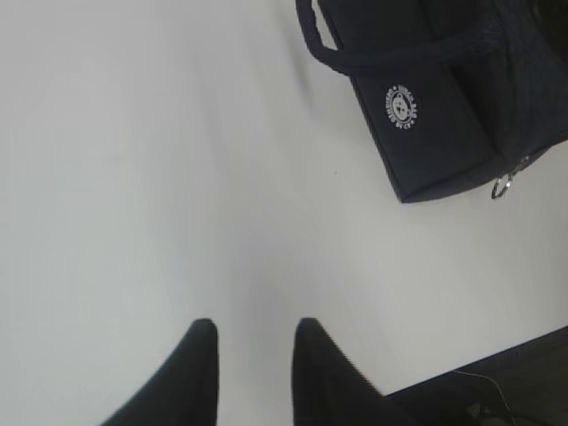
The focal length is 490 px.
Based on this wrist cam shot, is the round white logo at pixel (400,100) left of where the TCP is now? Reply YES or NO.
NO
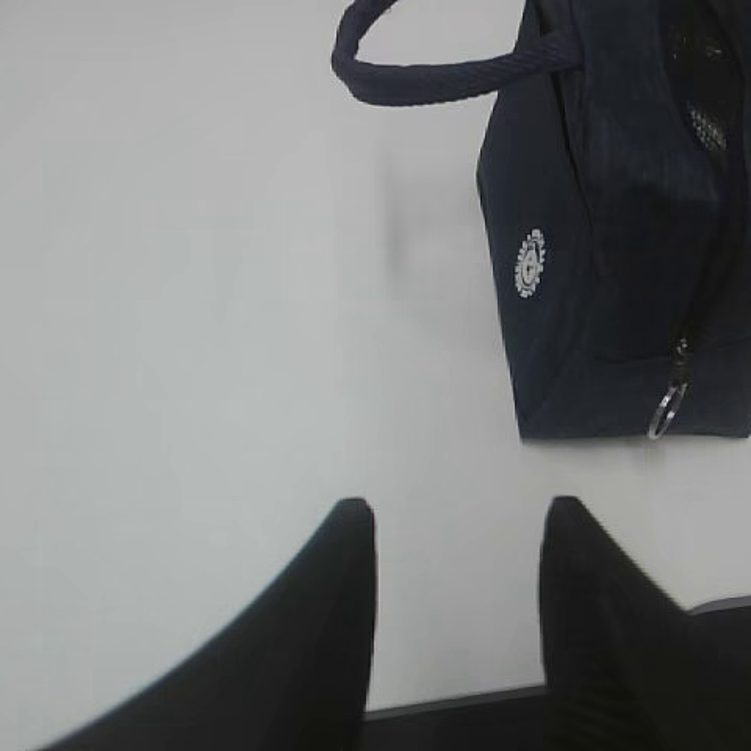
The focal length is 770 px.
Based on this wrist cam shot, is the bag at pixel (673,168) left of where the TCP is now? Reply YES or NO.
NO
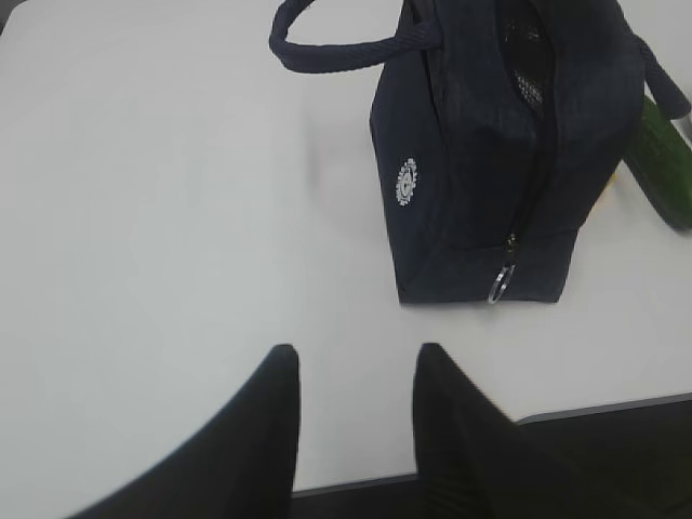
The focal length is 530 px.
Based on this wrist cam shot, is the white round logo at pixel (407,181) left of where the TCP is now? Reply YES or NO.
NO
